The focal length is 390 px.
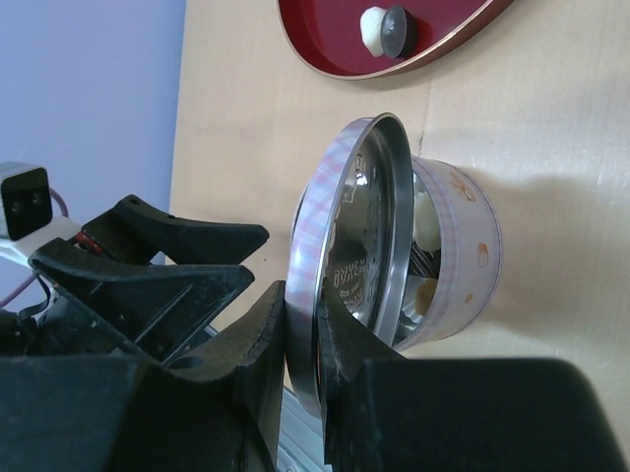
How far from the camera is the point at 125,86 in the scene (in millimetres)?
654

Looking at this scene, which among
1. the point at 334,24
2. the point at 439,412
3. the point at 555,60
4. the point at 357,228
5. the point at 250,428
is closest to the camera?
the point at 439,412

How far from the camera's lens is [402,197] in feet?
0.682

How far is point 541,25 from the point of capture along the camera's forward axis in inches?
8.71

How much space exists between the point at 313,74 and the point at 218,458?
37.4 cm

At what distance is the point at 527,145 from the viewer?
227mm

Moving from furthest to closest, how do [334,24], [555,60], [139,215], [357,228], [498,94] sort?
1. [334,24]
2. [139,215]
3. [498,94]
4. [555,60]
5. [357,228]

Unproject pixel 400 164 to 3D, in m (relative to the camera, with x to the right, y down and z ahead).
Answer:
(0.043, -0.038, 0.201)

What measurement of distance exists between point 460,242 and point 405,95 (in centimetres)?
13.9

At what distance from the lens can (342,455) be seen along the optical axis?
0.206 ft

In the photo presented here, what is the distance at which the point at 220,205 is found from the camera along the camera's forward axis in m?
0.519

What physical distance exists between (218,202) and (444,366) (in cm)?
51.5

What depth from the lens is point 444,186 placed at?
8.77 inches

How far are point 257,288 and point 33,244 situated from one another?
0.237 metres

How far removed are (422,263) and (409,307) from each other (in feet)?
0.093

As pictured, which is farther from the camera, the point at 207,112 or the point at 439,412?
the point at 207,112

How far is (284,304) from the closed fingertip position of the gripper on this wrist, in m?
0.029

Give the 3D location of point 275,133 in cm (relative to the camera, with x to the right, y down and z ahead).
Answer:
(-4.6, -11.5, 42.5)

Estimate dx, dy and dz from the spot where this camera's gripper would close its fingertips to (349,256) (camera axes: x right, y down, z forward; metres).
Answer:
(0.021, -0.011, 0.040)

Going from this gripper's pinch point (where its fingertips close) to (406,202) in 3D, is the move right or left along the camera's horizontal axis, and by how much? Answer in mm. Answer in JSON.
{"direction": "right", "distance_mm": 53}

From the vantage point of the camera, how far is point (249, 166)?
1.520 feet

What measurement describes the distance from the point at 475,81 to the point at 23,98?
638 millimetres

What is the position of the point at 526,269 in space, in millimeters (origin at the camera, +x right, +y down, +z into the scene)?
(123, 18, 226)

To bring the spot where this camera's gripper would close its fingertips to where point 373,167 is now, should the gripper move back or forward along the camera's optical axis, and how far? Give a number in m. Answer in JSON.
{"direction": "forward", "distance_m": 0.043}

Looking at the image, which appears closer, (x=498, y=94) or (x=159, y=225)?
(x=498, y=94)

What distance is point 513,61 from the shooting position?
23.4 centimetres

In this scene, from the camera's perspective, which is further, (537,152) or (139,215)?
(139,215)
